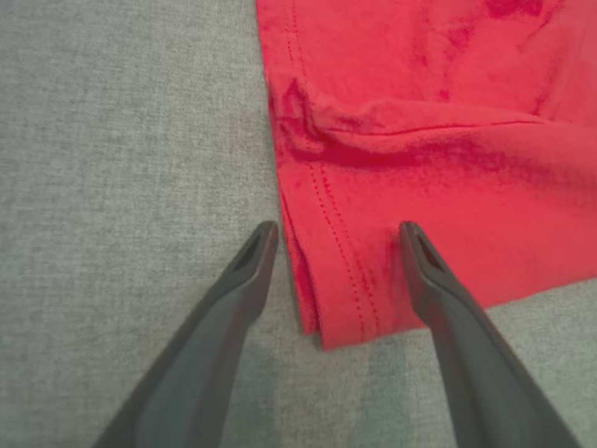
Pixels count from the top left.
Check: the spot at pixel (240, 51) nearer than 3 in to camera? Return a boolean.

false

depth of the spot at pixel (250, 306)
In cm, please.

8.2 cm

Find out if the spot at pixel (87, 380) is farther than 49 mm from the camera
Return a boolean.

true

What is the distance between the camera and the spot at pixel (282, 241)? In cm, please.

11.0 cm

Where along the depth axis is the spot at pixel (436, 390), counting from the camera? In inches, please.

4.1 in

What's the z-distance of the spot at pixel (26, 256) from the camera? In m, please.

0.097 m

